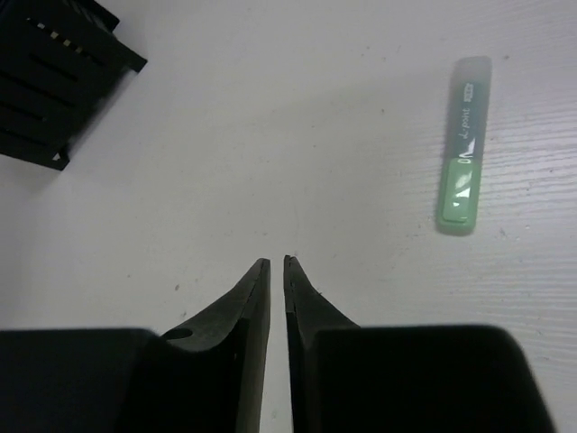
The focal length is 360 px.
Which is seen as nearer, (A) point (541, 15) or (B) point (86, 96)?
(A) point (541, 15)

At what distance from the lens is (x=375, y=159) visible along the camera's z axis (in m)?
0.27

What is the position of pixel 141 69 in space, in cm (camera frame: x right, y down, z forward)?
(-17.7, -17.9, 42.1)

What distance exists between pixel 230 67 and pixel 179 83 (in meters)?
0.07

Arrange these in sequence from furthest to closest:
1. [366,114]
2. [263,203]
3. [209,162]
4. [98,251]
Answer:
[98,251], [209,162], [263,203], [366,114]

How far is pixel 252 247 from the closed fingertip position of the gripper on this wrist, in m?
0.16

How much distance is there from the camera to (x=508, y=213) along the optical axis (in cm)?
22.2

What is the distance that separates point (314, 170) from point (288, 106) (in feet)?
0.22

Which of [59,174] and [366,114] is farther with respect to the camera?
[59,174]

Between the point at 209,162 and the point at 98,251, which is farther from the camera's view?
the point at 98,251

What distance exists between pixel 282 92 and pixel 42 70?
253 mm

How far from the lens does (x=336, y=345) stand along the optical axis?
0.107 feet

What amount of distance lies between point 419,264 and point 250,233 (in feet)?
0.46

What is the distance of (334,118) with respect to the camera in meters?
0.29

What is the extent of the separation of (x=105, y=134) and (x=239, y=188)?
22.5 cm

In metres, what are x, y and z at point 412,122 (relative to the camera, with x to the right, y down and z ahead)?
(0.089, -0.071, 0.259)

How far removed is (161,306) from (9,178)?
37.8 centimetres

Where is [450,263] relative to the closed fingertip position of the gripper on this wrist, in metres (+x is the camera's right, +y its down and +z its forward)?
(0.110, 0.010, 0.083)

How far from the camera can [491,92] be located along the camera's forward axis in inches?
9.38

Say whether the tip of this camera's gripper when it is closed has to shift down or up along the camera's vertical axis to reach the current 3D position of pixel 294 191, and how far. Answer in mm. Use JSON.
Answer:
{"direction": "up", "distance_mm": 42}

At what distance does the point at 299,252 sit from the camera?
28.4 cm

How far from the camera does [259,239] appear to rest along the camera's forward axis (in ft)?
1.00

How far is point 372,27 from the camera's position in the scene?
28.8 cm

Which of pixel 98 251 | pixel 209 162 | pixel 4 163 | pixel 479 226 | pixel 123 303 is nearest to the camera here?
pixel 479 226

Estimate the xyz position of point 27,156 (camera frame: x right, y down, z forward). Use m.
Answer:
(-0.313, -0.075, 0.419)

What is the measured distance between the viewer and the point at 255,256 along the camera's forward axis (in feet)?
0.99

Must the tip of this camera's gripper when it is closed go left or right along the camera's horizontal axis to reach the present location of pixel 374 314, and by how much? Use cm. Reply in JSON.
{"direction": "right", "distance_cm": 6.4}
